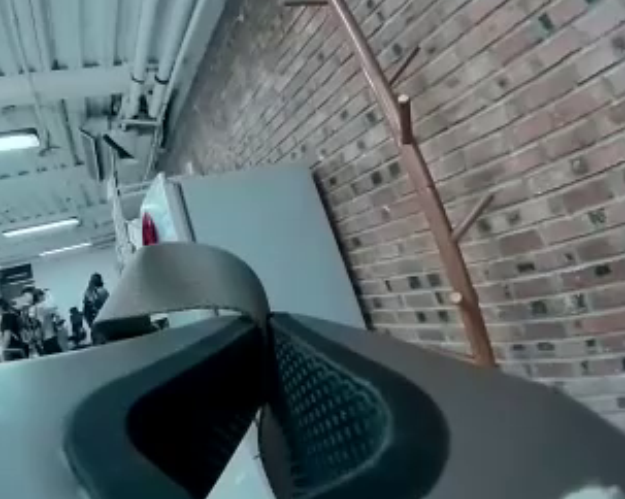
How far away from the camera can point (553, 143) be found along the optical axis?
55.1cm

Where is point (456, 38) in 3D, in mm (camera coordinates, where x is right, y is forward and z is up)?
(363, 601, 480)

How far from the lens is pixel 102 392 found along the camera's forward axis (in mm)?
64

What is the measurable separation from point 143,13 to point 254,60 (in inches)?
25.11

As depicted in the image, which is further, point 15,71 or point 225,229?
point 15,71

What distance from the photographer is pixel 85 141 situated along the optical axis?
2280 mm

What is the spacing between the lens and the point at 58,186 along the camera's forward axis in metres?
3.172

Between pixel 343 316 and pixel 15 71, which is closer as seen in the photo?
pixel 343 316

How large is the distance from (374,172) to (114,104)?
2622 mm

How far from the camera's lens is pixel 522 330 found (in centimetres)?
75.2

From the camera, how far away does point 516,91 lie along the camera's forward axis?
0.562m

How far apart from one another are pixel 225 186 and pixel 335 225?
468mm

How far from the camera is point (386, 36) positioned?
28.86 inches

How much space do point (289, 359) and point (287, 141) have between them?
4.094ft

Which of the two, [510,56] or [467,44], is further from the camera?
[467,44]

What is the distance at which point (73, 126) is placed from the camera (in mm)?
2325

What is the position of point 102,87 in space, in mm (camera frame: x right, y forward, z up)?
(-1590, 1795, 1154)

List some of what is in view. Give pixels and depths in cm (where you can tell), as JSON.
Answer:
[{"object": "coat rack", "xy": [409, 168], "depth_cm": 48.1}, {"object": "strap", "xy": [184, 279]}]
